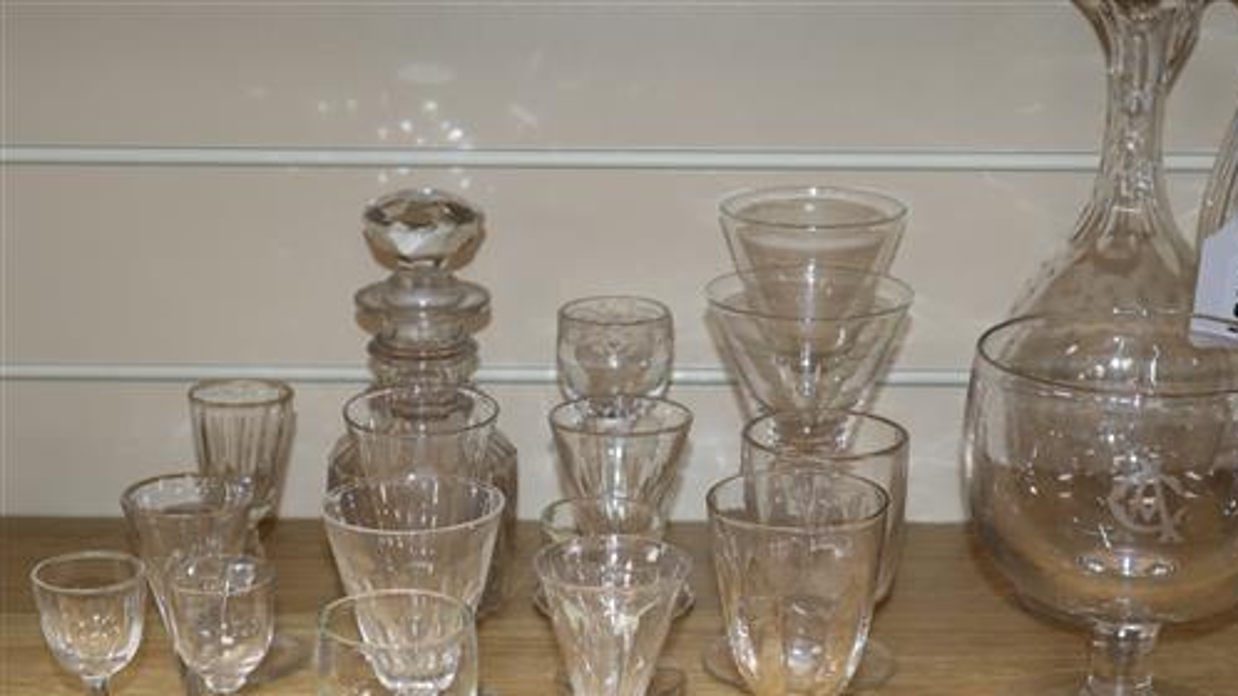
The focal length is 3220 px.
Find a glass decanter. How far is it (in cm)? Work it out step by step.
Location: (428, 329)
Edge pixels: (408, 190), (483, 612)
Size in the image = √((483 - 408)² + (612 - 190)²) = 429 px
Real size ≈ 18.4 cm
Distance from the camera = focal length × real size / size in the image = 3220 × 18.4 / 429 = 138.1 cm
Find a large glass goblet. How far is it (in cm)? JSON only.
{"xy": [1134, 513], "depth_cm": 127.4}
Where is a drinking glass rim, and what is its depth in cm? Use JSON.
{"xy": [1149, 391], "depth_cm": 128.2}
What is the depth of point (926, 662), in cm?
136.0
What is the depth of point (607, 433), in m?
1.292
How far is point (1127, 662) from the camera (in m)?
1.315
